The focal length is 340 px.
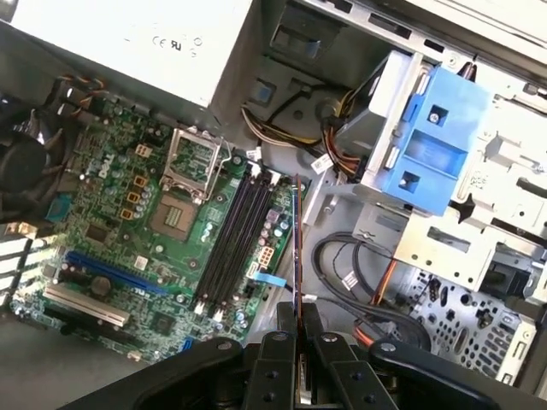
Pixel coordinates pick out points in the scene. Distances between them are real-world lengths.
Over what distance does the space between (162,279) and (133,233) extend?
5.7cm

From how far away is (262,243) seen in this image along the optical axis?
0.344m

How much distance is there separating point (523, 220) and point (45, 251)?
1.391 feet

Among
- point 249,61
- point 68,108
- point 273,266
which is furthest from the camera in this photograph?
point 273,266

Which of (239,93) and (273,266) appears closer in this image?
(239,93)

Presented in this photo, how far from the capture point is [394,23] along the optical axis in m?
0.200

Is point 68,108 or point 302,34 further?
point 68,108

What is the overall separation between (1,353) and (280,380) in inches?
13.33

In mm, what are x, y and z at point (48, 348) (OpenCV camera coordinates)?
(-223, 137, 330)

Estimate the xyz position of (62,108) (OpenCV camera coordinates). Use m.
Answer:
(-0.184, -0.087, 0.291)

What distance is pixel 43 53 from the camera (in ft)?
0.787

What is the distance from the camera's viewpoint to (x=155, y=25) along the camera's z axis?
20.5 cm

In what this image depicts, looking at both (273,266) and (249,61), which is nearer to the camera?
(249,61)

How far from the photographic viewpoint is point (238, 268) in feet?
1.152

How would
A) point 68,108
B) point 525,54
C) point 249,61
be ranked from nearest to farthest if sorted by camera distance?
point 525,54 < point 249,61 < point 68,108

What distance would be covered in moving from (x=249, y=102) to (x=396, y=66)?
7.16 inches

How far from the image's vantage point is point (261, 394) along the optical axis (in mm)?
79

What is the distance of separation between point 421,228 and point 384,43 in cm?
11.8

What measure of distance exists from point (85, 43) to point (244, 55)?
0.105 metres

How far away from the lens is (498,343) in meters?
0.234

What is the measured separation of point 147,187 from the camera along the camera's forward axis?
0.342m

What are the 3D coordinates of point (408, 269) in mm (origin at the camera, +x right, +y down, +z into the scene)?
(150, 68, 376)

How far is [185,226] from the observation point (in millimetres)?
351
